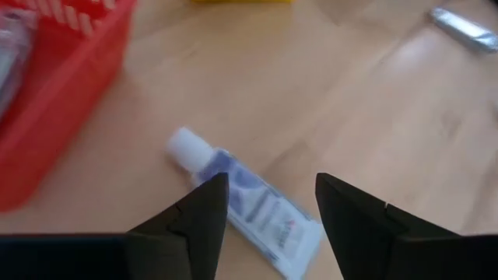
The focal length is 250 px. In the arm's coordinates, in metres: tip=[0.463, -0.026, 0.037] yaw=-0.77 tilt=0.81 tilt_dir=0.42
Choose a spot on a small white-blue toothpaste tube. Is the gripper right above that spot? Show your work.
Small white-blue toothpaste tube: pixel (257, 214)
Spot straight below the gripper: (257, 194)
Offset right in the picture ~ 0.000 m
Offset up in the picture ~ -0.010 m
Picture right, in the arm's axes = (cos(yaw), sin(yaw)) = (cos(-0.77), sin(-0.77)) = (0.718, -0.696)
Picture up, in the arm's axes = (-sin(yaw), cos(yaw)) = (0.696, 0.718)
Move = offset right * picture right + offset up * picture up = 0.000 * (0.718, -0.696) + (-0.010) * (0.696, 0.718) = (-0.007, -0.007) m
New position = tip + move = (0.463, -0.026) + (-0.007, -0.007) = (0.456, -0.033) m
Length of the move = sqrt((-0.007)**2 + (-0.007)**2) = 0.010 m
Lined up (within 0.02 m)? 0.010 < 0.02, so yes
